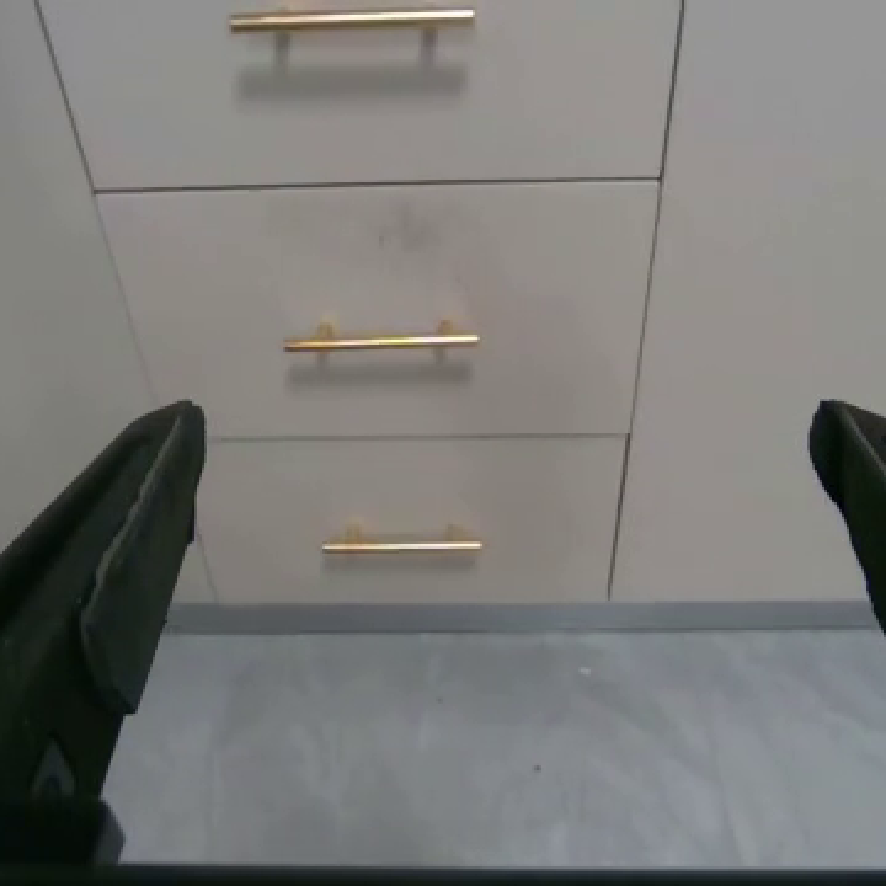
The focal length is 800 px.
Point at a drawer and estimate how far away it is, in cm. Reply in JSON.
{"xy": [520, 97], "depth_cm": 54.1}
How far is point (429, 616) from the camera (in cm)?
88.9
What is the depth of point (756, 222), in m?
0.595
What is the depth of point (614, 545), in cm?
82.6
